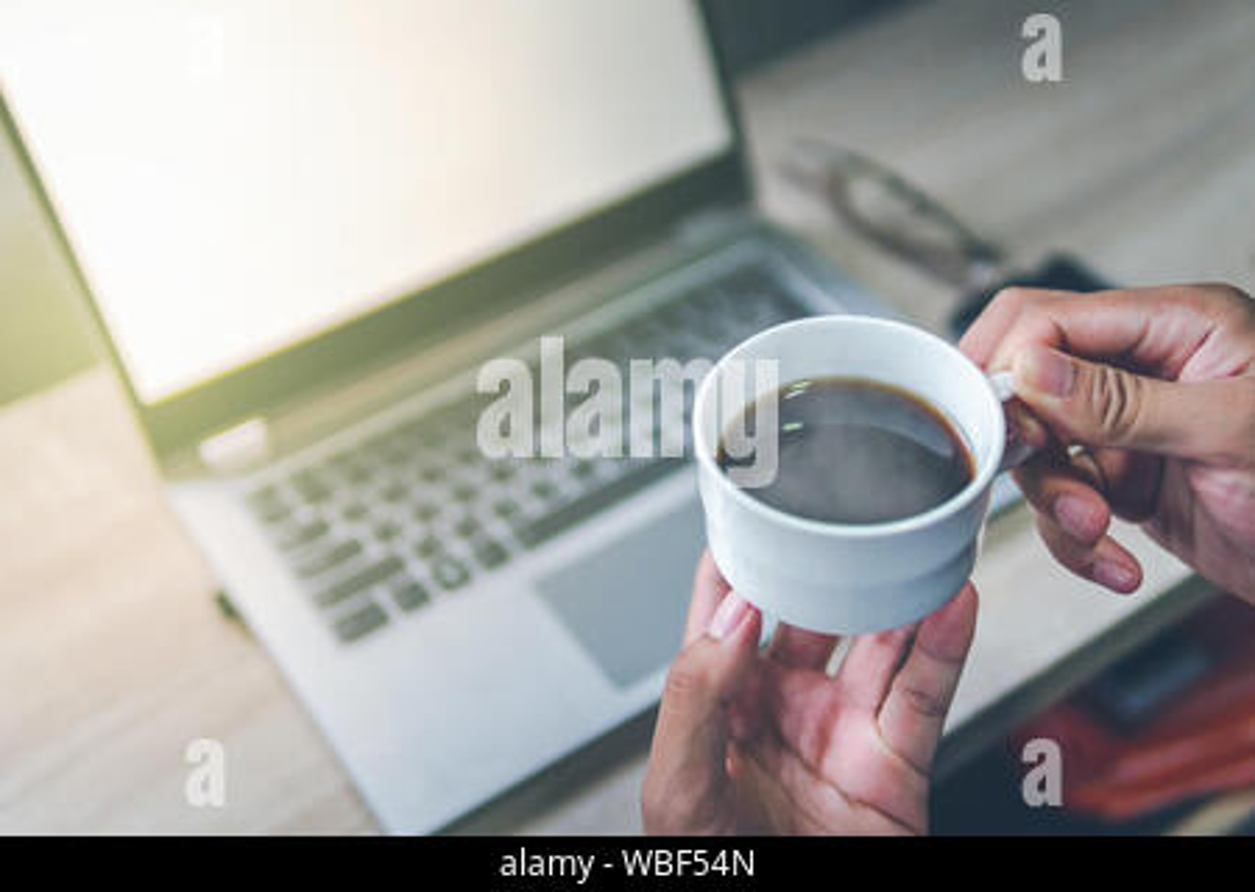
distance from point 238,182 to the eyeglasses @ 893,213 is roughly 31.6 centimetres
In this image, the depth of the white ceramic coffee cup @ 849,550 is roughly 51.1 centimetres.
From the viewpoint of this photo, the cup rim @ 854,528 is 50.9 centimetres away.
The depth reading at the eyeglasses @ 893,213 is 84.1 centimetres.
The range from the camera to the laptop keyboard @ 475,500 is 70.8 centimetres.
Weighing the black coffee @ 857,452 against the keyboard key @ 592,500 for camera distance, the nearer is the black coffee.
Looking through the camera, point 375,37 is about 69.6 centimetres away.
